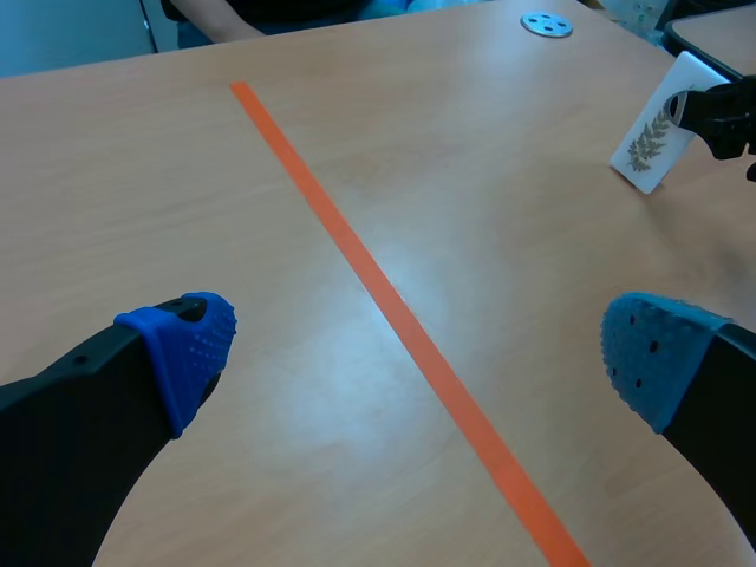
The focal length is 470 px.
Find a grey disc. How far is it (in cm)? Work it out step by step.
Position in the image: (547, 24)
Opposite edges: (521, 21), (572, 27)
Apparent span = √((572 − 521)² + (27 − 21)²) = 51 px
Physical span ≈ 7.1 cm
Distance from the camera = focal length × physical span ÷ apparent span = 470 × 7.1 ÷ 51 = 65.4 cm
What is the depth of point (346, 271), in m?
0.356
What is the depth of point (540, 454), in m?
0.286
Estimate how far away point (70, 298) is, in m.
0.322
